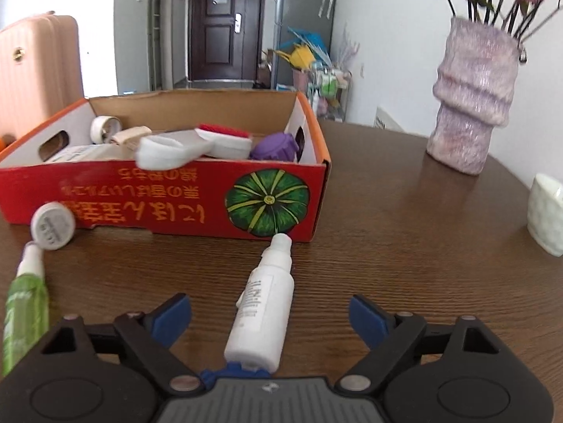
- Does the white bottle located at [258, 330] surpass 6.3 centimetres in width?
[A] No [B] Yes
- A
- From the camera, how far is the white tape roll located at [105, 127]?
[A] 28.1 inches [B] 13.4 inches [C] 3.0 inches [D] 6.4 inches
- B
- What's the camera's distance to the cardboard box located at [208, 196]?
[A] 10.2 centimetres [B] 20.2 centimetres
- B
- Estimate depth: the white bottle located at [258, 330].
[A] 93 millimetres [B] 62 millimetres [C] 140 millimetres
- C
